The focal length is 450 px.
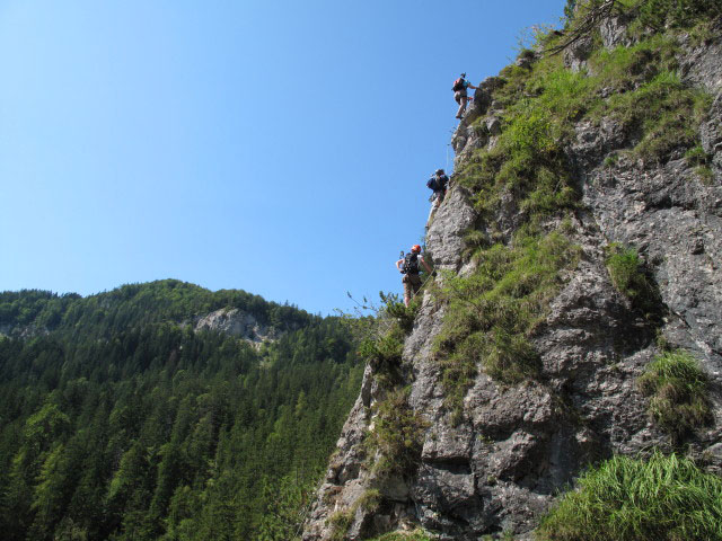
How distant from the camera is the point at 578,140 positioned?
37.4 ft

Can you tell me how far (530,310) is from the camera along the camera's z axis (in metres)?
9.56

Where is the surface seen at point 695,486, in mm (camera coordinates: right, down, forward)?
(4723, 3050, 6328)

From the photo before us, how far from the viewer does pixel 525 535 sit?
24.3 feet

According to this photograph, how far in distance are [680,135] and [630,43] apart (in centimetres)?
476

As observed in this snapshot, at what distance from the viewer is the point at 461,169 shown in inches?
572

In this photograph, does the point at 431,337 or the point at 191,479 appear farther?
the point at 191,479

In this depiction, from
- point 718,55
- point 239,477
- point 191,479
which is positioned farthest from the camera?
point 191,479

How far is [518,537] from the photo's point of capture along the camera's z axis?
7484 millimetres

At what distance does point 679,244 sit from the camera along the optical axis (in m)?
8.42

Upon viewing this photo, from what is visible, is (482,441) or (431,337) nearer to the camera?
(482,441)

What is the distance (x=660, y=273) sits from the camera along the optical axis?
28.2 feet

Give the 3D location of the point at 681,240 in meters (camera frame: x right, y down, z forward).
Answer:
(6.02, -0.56, 8.41)

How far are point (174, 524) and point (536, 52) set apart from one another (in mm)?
64716

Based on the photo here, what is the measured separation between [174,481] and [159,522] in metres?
8.17

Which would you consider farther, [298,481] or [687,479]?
[298,481]

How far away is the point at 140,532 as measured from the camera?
179ft

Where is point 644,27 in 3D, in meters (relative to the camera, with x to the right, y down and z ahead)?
(7.58, -6.50, 11.98)

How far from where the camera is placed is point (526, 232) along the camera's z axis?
11.4m

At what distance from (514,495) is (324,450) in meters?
46.1

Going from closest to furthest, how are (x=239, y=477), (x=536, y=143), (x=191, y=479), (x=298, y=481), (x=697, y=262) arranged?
(x=697, y=262), (x=536, y=143), (x=298, y=481), (x=239, y=477), (x=191, y=479)

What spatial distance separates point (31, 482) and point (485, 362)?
80.6m

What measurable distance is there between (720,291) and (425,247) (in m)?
7.85
